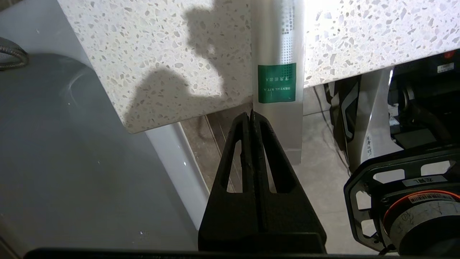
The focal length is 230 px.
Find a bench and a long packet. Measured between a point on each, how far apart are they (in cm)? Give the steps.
Bench: pixel (161, 54), depth ≈ 18.6 cm
Long packet: pixel (278, 77), depth ≈ 16.7 cm
Difference in the image plane ≈ 9.2 cm
Depth difference = 18.6 − 16.7 = 1.9 cm
Straight-line distance = √(difference in the image plane² + depth difference²) = √(9.2² + 1.9²) = 9.4 cm
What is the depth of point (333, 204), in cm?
129.9
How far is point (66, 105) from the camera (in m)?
0.913
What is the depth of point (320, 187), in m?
1.258
